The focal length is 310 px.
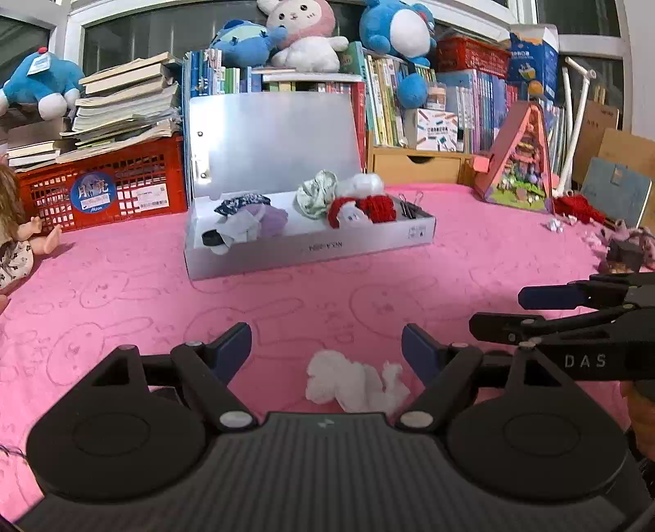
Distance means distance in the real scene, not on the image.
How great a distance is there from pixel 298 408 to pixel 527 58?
1061mm

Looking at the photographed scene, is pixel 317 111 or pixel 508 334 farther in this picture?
pixel 317 111

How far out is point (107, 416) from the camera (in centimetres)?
5.0

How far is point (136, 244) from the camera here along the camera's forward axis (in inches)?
14.80

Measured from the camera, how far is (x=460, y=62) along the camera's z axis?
0.626 metres

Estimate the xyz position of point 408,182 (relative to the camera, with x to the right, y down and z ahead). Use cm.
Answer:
(17.9, -16.6, 64.9)

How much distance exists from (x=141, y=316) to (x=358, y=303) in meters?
0.195

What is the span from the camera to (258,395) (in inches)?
6.77

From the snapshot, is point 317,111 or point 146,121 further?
point 317,111

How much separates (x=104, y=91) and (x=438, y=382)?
0.611 m

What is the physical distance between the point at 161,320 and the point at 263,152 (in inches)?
14.57

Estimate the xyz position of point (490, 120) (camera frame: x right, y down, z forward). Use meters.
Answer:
(0.445, -0.374, 0.689)

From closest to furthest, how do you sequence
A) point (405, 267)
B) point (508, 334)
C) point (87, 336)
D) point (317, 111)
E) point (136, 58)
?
point (508, 334)
point (87, 336)
point (405, 267)
point (317, 111)
point (136, 58)

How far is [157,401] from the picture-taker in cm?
5.9

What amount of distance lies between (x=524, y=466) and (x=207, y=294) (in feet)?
0.906

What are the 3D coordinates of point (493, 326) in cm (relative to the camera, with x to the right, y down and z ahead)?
(10.1, 4.2, 16.4)

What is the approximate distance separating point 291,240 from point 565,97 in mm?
980

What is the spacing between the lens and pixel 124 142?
359mm

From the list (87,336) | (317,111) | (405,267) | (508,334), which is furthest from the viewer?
(317,111)

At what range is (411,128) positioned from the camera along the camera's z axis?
2.091 ft

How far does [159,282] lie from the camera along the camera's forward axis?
0.941 ft

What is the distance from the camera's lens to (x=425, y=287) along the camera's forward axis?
0.947ft

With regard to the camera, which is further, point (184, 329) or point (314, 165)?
point (314, 165)
